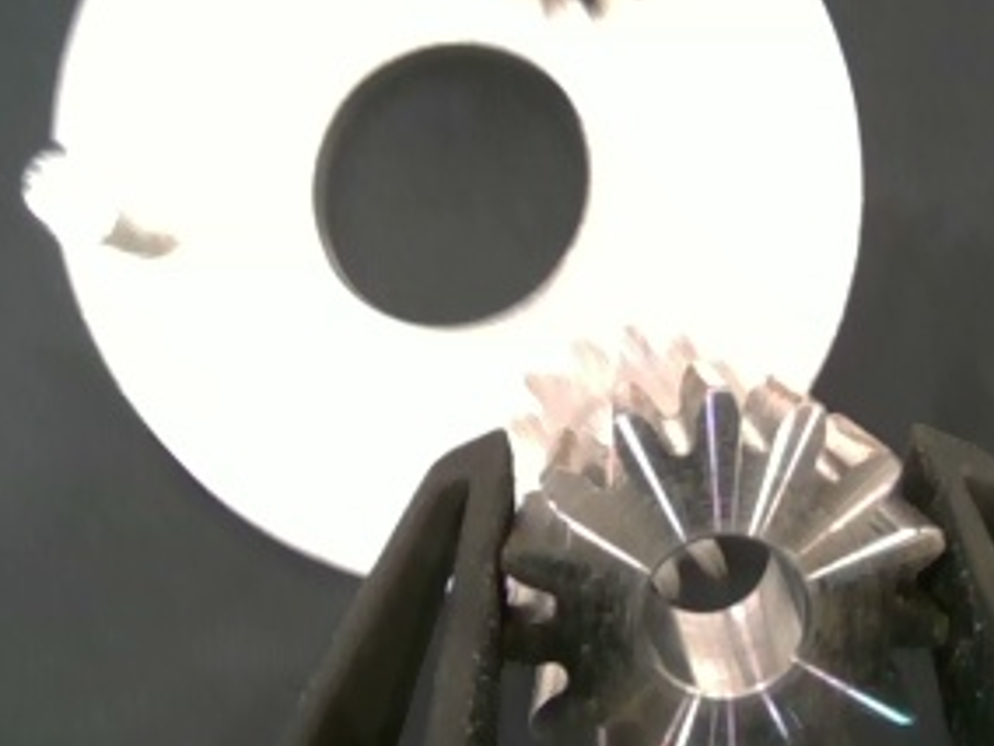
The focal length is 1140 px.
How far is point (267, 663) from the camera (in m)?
0.215
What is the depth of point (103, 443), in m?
0.212
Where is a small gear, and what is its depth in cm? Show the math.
Pixel: (659, 625)
Endpoints: (516, 523), (890, 653)
Apparent size = √((890 - 516)² + (653 - 523)²) = 396 px
Real size ≈ 3.7 cm
Distance from the camera = focal length × real size / apparent size = 1140 × 3.7 / 396 = 10.7 cm
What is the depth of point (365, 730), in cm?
8.7
